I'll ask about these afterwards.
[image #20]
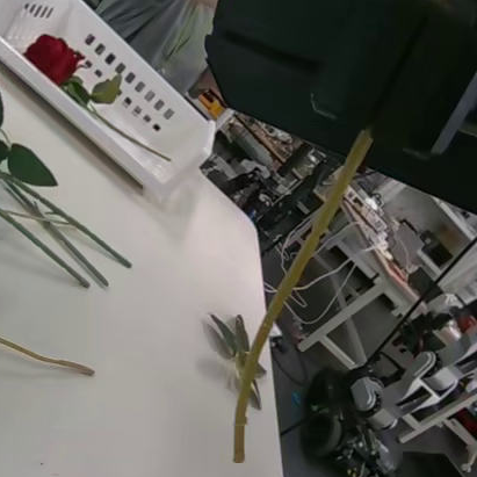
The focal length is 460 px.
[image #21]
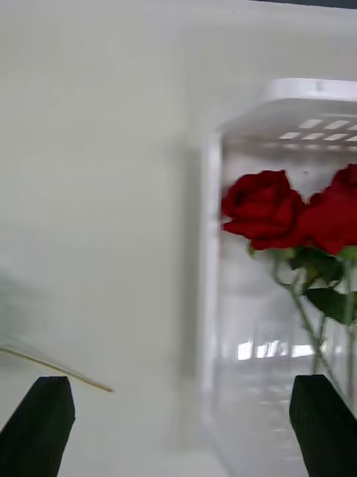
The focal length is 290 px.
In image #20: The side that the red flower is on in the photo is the left.
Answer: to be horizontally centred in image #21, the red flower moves left.
